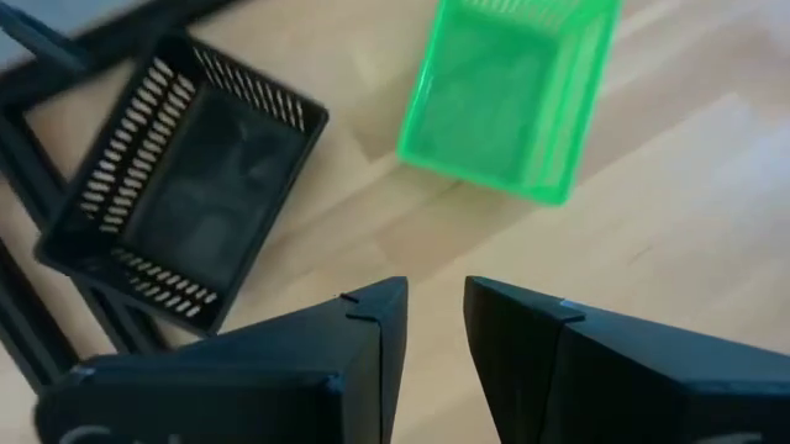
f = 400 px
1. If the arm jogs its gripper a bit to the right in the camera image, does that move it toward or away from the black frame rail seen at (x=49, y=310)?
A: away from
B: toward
A
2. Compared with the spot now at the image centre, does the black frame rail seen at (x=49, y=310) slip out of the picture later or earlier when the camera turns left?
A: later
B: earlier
A
